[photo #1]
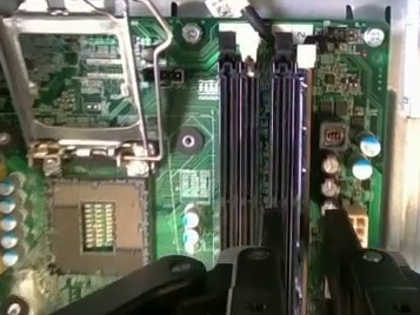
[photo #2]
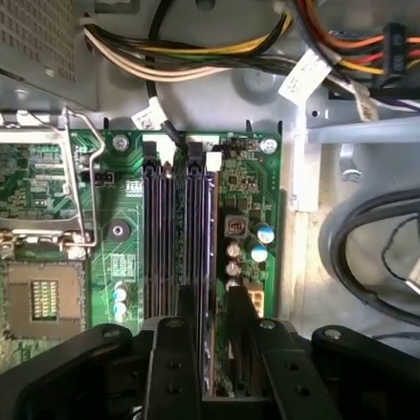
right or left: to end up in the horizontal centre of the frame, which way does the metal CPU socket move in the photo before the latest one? right
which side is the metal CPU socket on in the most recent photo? left
